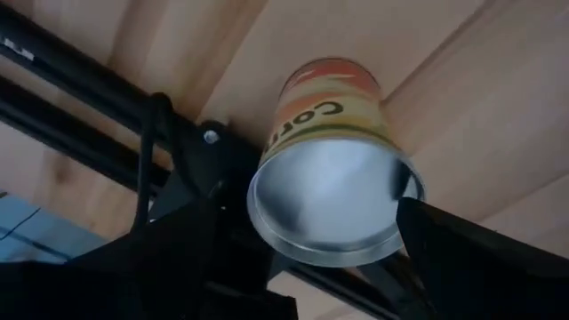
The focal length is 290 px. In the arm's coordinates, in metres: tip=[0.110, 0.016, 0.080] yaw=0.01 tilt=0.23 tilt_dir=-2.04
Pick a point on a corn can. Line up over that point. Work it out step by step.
Corn can: pixel (331, 169)
Spot straight below the gripper: (313, 203)
Gap right in the picture ≈ 0.005 m
Gap up in the picture ≈ 0.015 m
Picture right, in the arm's axes = (cos(yaw), sin(yaw)) = (cos(0.01), sin(0.01)) = (1.000, 0.010)
Picture up, in the arm's axes = (-sin(yaw), cos(yaw)) = (-0.010, 1.000)
Move = gap right · picture right + gap up · picture up = 0.005 · (1.000, 0.010) + 0.015 · (-0.010, 1.000) = (0.005, 0.015) m
Target = tip + move = (0.110, 0.016) + (0.005, 0.015) = (0.115, 0.031) m
Distance to move = √(0.005² + 0.015²) = 0.016 m
Lined up before moving (within 0.02 m)? 0.016 < 0.02, so yes
